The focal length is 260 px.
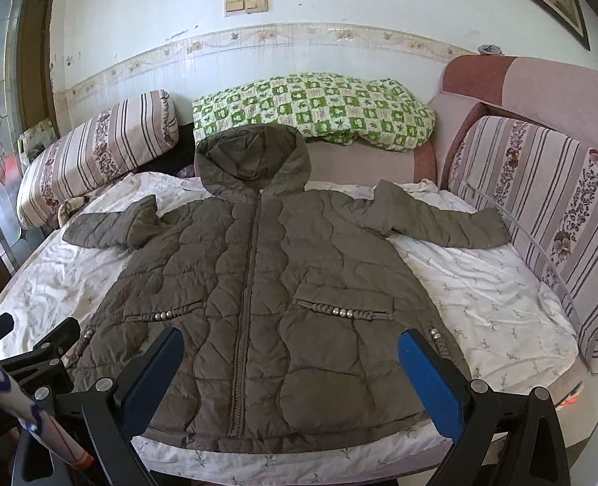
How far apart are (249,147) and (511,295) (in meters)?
0.65

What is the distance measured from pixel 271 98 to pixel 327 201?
0.36m

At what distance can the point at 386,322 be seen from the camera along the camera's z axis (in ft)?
1.02

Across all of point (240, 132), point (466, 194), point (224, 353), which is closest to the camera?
point (224, 353)

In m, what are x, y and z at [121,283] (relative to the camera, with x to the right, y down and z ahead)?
(-0.309, 0.068, 0.371)

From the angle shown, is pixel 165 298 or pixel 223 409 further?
pixel 165 298

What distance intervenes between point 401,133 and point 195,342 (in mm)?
733

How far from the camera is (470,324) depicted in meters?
0.32

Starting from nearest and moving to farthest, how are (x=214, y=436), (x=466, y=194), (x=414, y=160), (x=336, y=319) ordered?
(x=214, y=436) < (x=336, y=319) < (x=466, y=194) < (x=414, y=160)

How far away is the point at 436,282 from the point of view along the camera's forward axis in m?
0.41

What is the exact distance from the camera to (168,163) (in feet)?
2.65

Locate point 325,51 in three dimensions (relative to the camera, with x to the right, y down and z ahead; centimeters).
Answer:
(10.7, -74.4, 80.1)

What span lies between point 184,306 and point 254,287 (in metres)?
0.11

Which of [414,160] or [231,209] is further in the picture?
[414,160]

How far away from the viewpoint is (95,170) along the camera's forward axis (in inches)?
25.91

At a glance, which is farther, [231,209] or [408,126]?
[408,126]

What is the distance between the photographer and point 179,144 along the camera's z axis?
80.8 cm

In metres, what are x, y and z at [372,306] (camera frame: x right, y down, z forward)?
(0.100, 0.086, 0.338)

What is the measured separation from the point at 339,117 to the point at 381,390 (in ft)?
2.09

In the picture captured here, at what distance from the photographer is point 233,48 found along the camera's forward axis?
0.79m

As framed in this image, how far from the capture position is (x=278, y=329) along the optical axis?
315mm

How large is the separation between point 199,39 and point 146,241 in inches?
34.23

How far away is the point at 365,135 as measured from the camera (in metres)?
0.66
